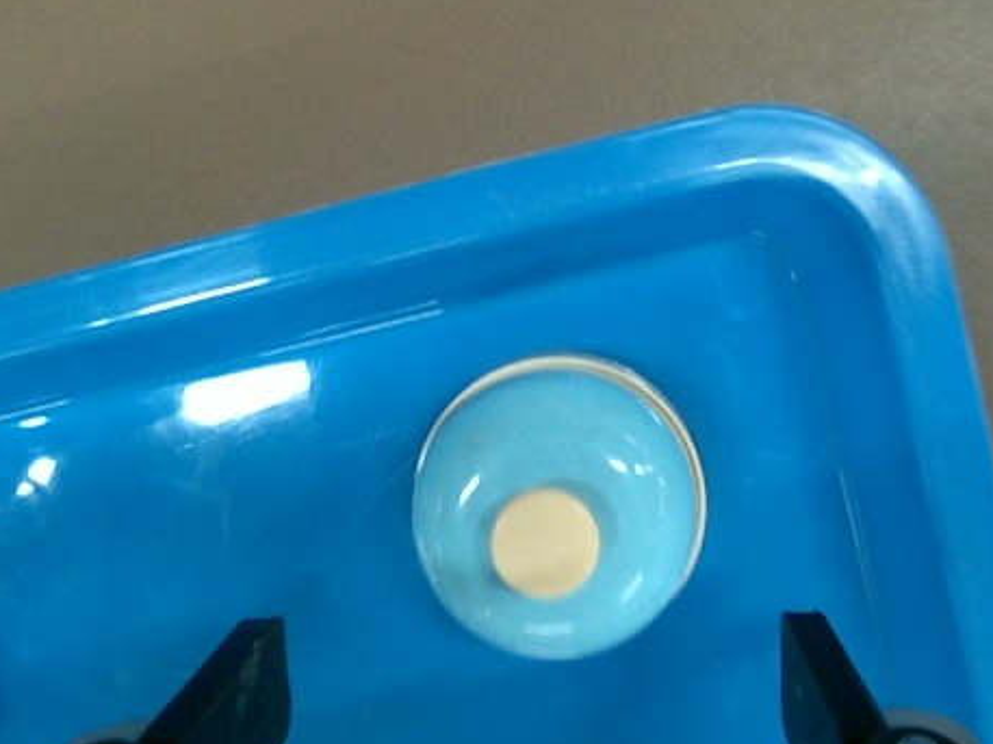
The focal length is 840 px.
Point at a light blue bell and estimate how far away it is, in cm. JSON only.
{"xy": [556, 532], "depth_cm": 15.2}
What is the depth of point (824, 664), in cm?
12.8
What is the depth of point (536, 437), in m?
0.159
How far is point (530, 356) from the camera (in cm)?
19.3
